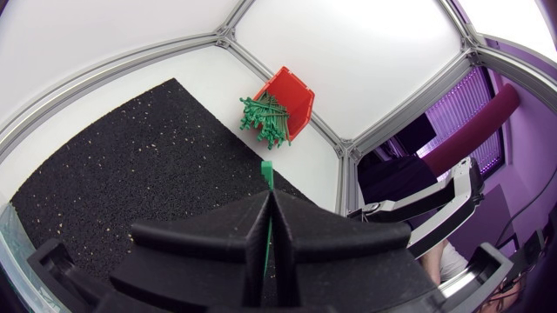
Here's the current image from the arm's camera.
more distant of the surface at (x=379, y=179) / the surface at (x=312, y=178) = the surface at (x=379, y=179)
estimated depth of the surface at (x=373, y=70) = 25 inches
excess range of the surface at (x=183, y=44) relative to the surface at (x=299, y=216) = 17 inches
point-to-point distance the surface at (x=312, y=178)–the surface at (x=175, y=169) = 16 inches
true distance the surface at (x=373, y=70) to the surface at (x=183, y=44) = 26 inches
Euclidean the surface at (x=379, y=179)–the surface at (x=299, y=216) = 44 inches
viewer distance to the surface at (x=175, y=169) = 12 inches
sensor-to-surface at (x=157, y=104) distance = 14 inches
